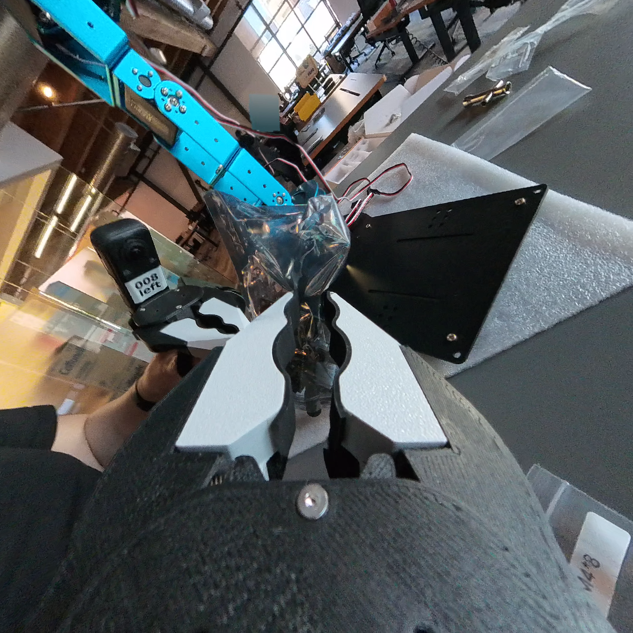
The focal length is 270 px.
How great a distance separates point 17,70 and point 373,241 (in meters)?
3.135

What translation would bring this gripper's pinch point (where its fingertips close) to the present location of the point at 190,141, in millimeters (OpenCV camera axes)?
(-120, -157, 104)

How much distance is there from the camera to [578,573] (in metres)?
0.089

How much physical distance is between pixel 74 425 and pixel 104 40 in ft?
1.412

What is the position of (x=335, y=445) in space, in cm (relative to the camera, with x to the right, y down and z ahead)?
(1.3, 8.8, 18.1)

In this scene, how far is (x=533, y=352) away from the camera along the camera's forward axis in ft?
0.440

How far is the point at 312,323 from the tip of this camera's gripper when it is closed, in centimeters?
1.7

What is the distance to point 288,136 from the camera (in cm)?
280.5

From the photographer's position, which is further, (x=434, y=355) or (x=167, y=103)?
(x=167, y=103)

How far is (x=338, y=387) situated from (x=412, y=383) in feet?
0.074

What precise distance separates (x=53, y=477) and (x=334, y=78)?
4307 millimetres

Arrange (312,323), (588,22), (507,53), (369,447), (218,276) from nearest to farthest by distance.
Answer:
(369,447), (312,323), (588,22), (507,53), (218,276)

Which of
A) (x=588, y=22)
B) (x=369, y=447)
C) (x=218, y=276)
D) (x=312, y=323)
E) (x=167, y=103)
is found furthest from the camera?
(x=218, y=276)

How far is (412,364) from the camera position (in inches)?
3.41

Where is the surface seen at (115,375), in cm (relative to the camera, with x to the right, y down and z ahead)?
(-167.0, 49.2, 221.0)

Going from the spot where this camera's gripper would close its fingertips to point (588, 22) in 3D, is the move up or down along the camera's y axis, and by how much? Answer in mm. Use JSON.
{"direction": "up", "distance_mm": 241}

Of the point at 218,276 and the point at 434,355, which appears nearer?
the point at 434,355

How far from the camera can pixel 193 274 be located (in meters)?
3.645

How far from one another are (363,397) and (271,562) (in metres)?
0.042

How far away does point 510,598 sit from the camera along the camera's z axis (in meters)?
0.039

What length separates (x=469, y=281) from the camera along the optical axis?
0.169 m

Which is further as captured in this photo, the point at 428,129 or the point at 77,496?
the point at 428,129

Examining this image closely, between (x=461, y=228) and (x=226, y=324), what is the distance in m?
0.206

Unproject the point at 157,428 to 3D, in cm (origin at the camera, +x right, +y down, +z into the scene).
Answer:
(-4.1, 2.9, 6.8)

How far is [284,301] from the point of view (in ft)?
0.396

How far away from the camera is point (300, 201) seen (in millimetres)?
267

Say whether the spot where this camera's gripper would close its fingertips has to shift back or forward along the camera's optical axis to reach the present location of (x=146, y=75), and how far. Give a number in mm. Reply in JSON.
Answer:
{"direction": "forward", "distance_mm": 41}
